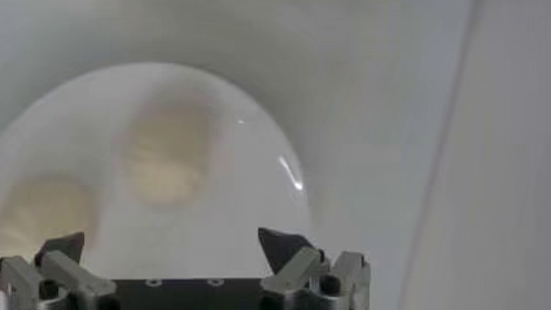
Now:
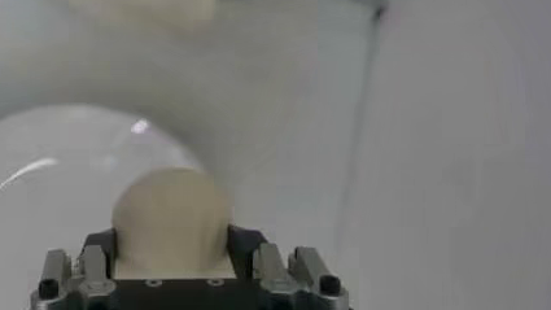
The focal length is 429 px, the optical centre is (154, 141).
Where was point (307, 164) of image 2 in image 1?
[396, 141]
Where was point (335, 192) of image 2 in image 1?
[422, 173]
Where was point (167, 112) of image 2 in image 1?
[253, 76]
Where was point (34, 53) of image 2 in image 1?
[111, 3]
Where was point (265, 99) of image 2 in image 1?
[357, 66]
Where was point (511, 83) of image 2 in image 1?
out of view
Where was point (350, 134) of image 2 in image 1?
[444, 110]
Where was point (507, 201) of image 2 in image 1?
out of view
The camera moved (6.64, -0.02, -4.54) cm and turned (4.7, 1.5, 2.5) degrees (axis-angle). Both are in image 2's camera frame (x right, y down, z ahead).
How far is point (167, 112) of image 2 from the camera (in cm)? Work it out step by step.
In image 1: (253, 76)
Lens distortion: small
Without the rotation = (253, 76) rotated by (-4.7, -1.5, -2.5) degrees = (238, 108)
Shift in x = 238 - 167 = 71 px
Pixels from centre = 238 - 154 = 84 px
Depth = (focal length * move right - pixels from centre * move ahead) / shift = (429 * 6.64 - 84 * (-4.54)) / 71 = (2848.56 - (-381.36)) / 71 = 3229.92 / 71 = 45.5 cm
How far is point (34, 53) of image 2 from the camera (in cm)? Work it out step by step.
In image 1: (111, 3)
Lens distortion: small
Without the rotation = (111, 3) rotated by (-4.7, -1.5, -2.5) degrees = (96, 43)
Shift in x = 96 - 34 = 62 px
Pixels from centre = 96 - 154 = -58 px
Depth = (focal length * move right - pixels from centre * move ahead) / shift = (429 * 6.64 - (-58) * (-4.54)) / 62 = (2848.56 - 263.32) / 62 = 2585.24 / 62 = 41.7 cm
